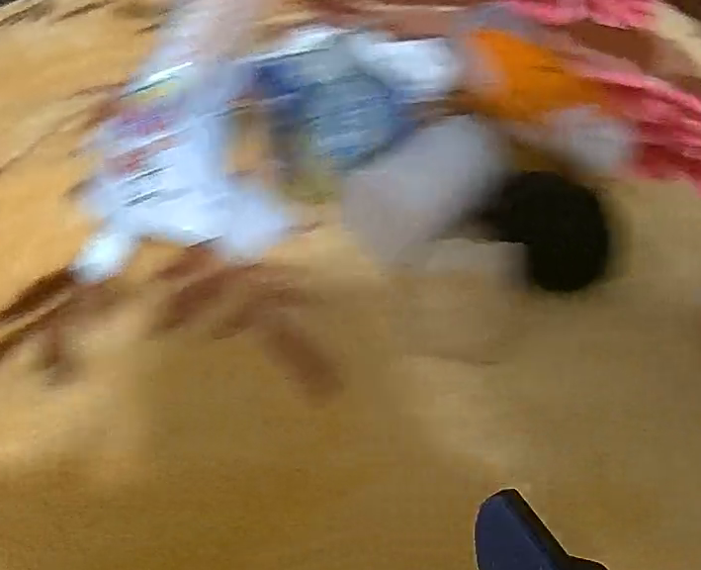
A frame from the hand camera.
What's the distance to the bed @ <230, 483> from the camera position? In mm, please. 175 millimeters.
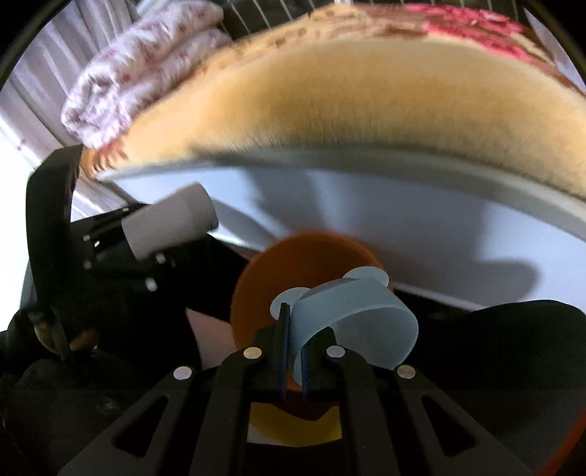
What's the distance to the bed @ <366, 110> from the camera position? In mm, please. 101 millimeters.
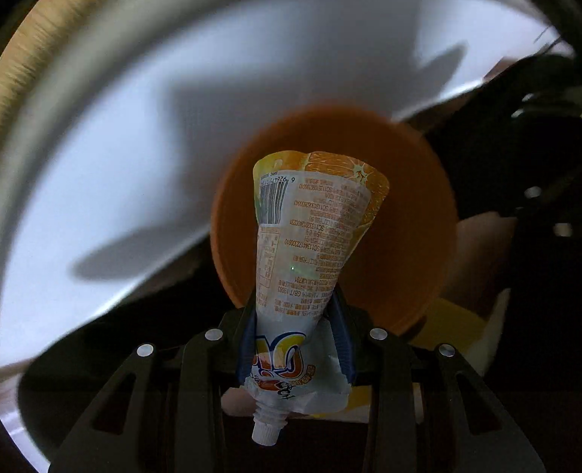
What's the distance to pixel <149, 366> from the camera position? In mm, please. 62 millimeters.
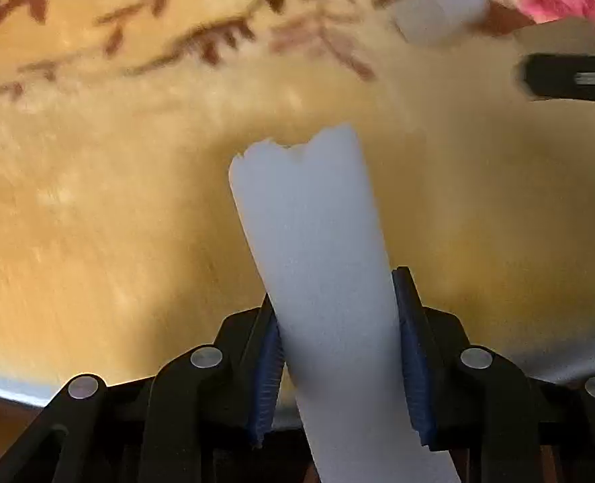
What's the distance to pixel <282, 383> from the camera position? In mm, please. 136 millimeters.
